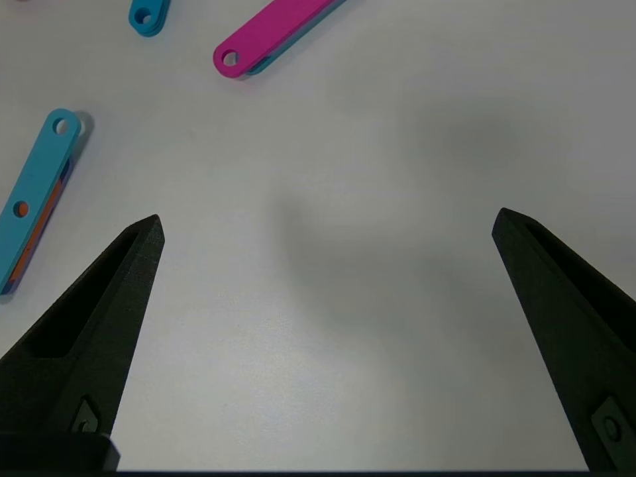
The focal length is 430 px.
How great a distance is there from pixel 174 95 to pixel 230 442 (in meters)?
0.187

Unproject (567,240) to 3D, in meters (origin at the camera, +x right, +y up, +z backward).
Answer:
(0.119, -0.001, -0.211)

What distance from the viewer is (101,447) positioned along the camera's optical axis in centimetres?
5.9

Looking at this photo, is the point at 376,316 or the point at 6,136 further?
the point at 6,136

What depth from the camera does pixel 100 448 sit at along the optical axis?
59 mm

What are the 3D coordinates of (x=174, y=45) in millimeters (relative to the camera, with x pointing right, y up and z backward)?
(-81, 109, -239)

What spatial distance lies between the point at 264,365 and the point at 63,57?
21.1 cm

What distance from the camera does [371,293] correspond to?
216 mm

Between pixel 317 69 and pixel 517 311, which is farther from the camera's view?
pixel 317 69

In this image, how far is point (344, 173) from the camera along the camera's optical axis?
0.224m

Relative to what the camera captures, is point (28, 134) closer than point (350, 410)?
No

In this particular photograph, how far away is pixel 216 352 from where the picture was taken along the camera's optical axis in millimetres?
218

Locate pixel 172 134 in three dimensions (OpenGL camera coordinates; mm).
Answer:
(-80, 57, -234)

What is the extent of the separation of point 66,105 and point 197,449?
0.669 feet

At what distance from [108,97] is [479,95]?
0.201 m

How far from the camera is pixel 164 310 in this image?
0.731 ft

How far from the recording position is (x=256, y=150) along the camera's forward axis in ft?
0.751

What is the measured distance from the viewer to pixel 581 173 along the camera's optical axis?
21.5 centimetres

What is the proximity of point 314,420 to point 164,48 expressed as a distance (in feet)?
0.710

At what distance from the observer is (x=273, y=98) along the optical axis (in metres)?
0.231

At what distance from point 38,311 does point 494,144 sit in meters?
0.258
